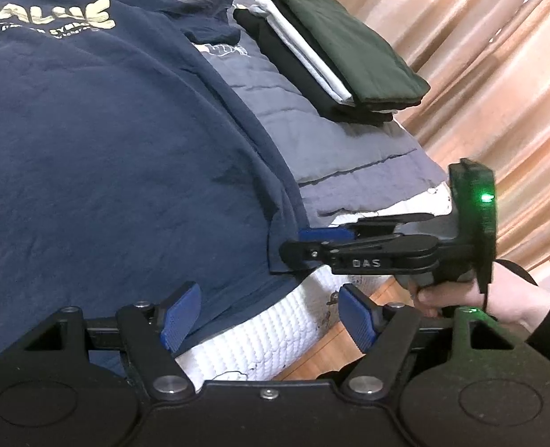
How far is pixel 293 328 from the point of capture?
29.2cm

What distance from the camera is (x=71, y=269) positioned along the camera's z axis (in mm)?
184

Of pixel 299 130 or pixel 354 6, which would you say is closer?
pixel 299 130

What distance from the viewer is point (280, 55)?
57.5 centimetres

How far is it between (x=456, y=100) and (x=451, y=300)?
130.6 centimetres

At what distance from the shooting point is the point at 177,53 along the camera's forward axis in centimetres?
36.8

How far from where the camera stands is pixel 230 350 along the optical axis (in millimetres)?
241

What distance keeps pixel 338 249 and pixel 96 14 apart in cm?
44.0

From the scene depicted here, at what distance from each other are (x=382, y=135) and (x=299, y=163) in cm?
32.6

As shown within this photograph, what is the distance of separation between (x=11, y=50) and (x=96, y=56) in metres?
0.101

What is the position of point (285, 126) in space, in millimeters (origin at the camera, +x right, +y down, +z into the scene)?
(15, -130, 436)

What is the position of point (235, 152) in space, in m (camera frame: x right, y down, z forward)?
(-0.040, -0.072, 0.329)

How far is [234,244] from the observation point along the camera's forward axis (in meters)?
0.289

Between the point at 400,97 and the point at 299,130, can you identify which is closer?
the point at 299,130

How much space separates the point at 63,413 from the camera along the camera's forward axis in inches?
1.75

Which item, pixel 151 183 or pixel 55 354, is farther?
pixel 151 183

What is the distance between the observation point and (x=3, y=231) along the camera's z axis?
0.513ft

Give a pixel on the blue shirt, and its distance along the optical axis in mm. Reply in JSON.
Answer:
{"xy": [82, 137], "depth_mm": 228}
